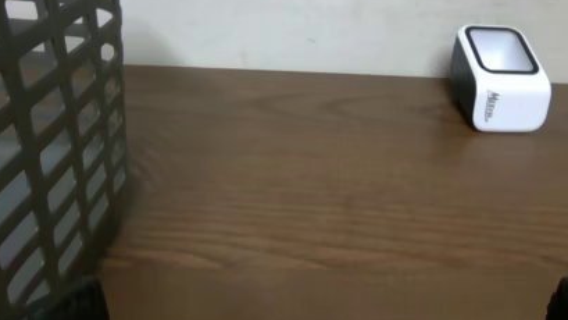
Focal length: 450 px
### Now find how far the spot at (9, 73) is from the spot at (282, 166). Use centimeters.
They're about 26.5 centimeters apart.

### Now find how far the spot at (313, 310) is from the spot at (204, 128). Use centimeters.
They're about 24.2 centimeters apart.

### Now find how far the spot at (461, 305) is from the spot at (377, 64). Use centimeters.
They're about 37.2 centimeters apart.

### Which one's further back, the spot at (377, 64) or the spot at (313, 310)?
The spot at (377, 64) is more distant.

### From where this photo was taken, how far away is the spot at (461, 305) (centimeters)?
The camera is 29.2 centimeters from the spot at (461, 305).

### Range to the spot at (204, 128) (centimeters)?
I'd say 46.9 centimeters.

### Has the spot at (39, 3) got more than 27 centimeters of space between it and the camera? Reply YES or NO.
NO

